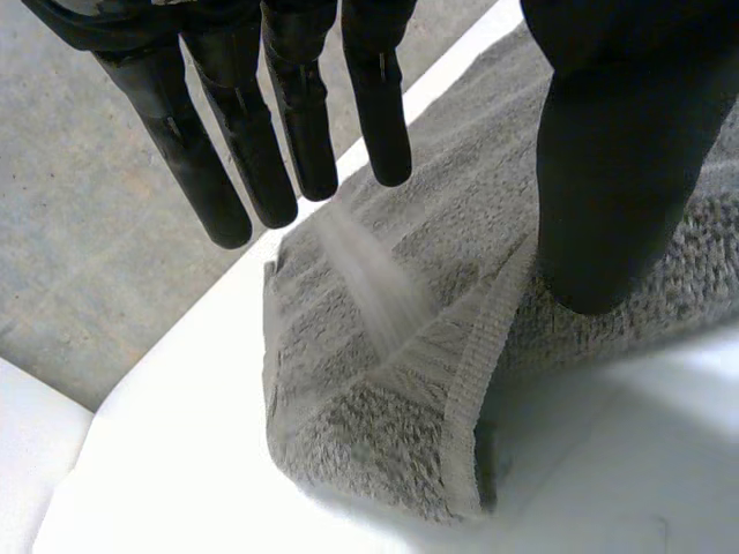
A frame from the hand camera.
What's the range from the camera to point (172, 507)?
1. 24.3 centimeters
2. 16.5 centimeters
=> 1. 24.3 centimeters
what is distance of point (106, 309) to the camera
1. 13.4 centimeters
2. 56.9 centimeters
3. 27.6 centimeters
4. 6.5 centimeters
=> 2. 56.9 centimeters
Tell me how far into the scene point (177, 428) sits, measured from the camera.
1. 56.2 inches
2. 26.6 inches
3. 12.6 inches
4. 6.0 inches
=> 3. 12.6 inches
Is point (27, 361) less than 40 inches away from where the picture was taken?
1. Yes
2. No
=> 1. Yes
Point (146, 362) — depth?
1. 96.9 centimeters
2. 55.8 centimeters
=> 2. 55.8 centimeters
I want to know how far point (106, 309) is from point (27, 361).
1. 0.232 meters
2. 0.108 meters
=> 2. 0.108 meters
